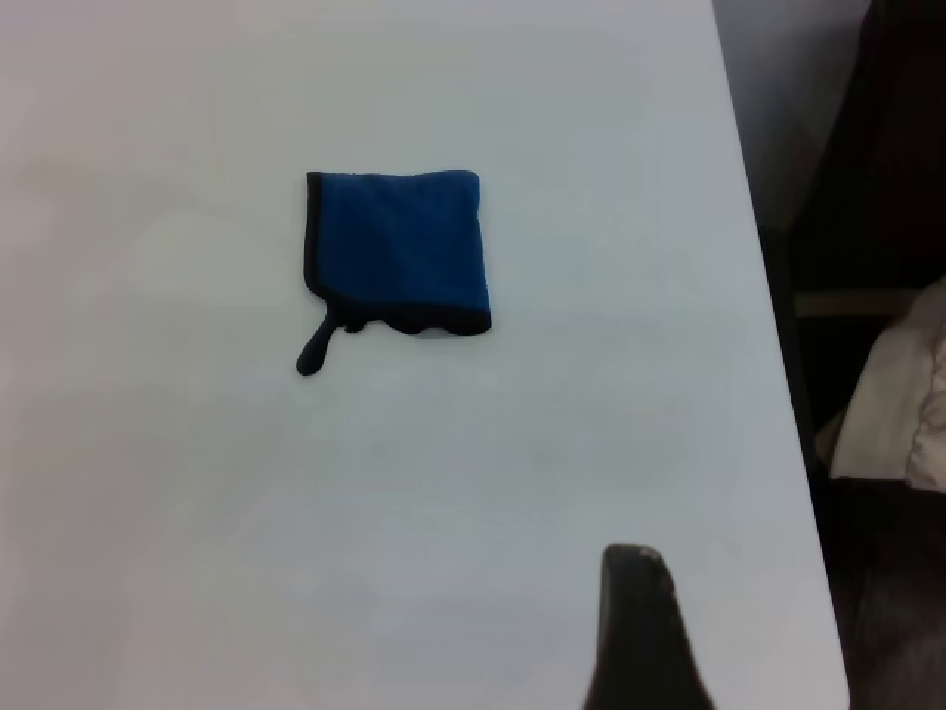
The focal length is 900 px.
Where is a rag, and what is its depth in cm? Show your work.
Location: (395, 252)
Edge pixels: (305, 274), (484, 272)
Apparent span = sqrt((484 - 305)^2 + (274 - 272)^2) = 179 px
Physical span ≈ 11.1 cm
Distance = focal length * physical span / apparent span = 900 * 11.1 / 179 = 55.8 cm
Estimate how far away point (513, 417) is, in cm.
51.7
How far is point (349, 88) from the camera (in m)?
0.64
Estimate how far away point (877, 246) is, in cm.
99.6
